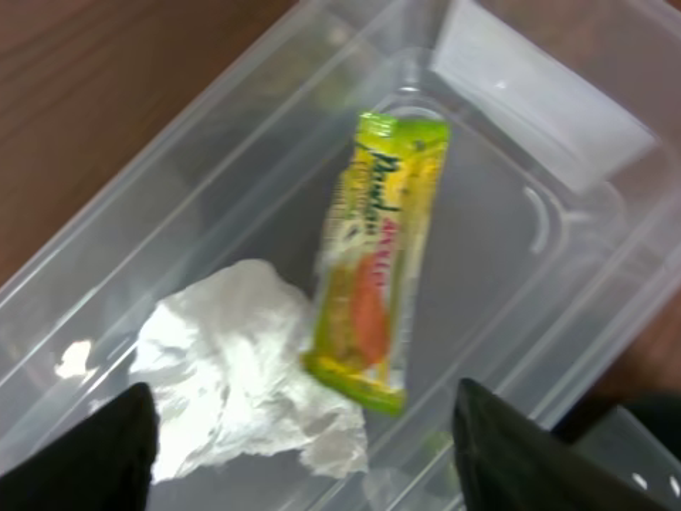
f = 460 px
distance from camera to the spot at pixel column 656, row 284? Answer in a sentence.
The spot at pixel column 656, row 284 lies at roughly 22.5 cm from the camera.
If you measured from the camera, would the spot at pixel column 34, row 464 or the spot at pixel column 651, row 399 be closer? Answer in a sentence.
Looking at the spot at pixel column 34, row 464 and the spot at pixel column 651, row 399, what sits nearer the lens is the spot at pixel column 34, row 464.
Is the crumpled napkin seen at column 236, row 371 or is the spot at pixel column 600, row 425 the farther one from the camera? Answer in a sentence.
Comparing how far the crumpled napkin seen at column 236, row 371 and the spot at pixel column 600, row 425 are from the camera, the farther is the spot at pixel column 600, row 425.
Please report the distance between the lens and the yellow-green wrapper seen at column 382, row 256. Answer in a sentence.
The yellow-green wrapper seen at column 382, row 256 lies at roughly 20.2 cm from the camera.
